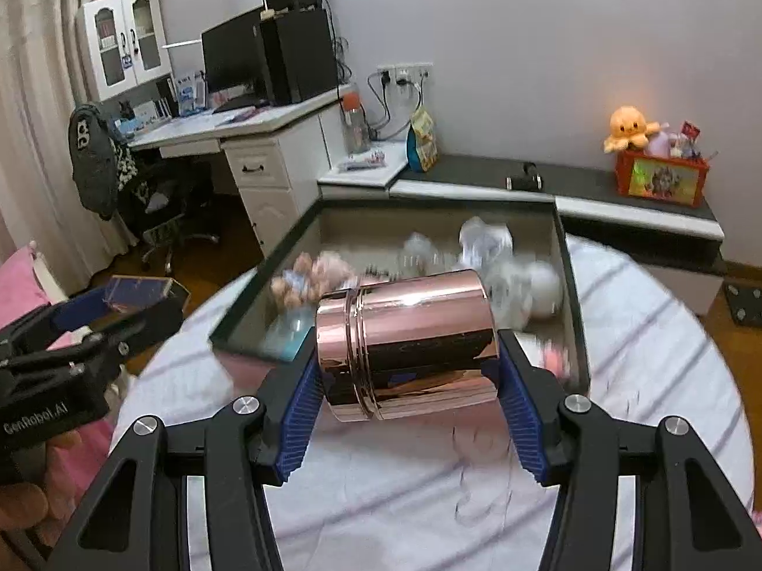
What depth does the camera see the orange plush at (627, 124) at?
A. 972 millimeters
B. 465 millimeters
A

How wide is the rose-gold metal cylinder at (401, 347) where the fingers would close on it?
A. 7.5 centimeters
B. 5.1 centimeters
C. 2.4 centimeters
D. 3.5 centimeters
B

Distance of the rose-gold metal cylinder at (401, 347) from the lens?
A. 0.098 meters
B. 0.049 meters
A

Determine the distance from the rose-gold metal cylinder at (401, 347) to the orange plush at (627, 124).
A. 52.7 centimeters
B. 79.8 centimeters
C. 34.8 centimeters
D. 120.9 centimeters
D

